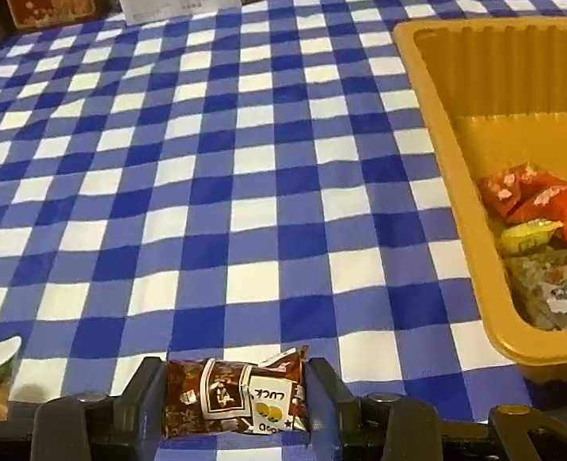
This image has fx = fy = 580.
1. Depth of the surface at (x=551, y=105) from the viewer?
Around 39.2 cm.
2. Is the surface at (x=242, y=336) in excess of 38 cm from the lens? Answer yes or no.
No.
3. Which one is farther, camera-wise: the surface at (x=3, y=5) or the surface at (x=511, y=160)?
The surface at (x=3, y=5).
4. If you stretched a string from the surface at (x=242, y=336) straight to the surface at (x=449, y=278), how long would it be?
Around 10.9 cm.
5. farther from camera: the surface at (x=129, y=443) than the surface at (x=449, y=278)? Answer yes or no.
No.
